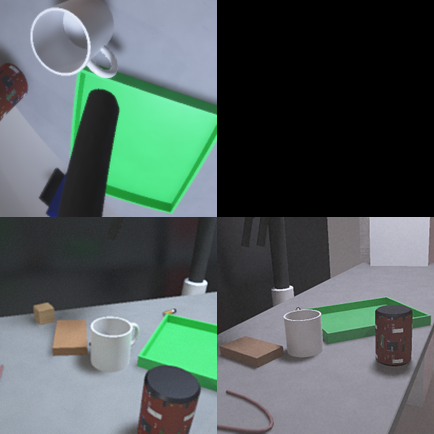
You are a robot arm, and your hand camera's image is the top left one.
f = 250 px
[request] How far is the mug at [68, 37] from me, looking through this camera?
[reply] 37.4 cm
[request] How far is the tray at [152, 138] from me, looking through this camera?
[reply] 43.4 cm
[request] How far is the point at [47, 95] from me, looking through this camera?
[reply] 46.1 cm
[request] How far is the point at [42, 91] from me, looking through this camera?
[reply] 46.0 cm
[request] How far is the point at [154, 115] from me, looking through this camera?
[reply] 40.4 cm
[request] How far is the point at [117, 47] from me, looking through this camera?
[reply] 36.1 cm
